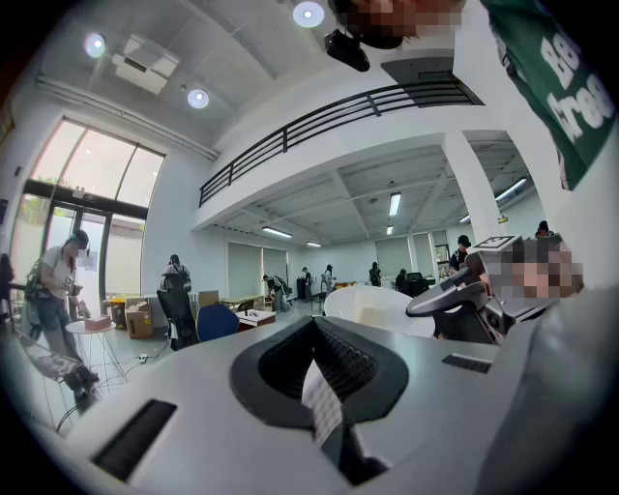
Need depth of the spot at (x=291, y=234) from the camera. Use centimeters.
Approx. 453.2 centimeters.
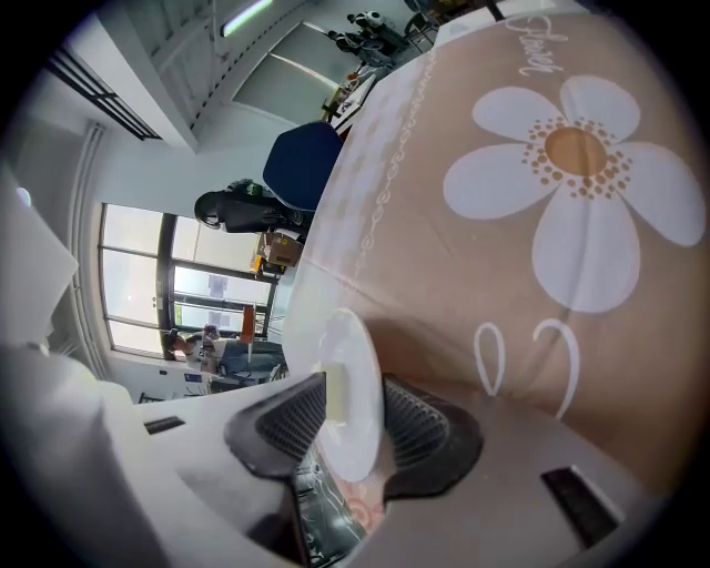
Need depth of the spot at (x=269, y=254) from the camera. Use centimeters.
Approx. 246.5 centimeters.
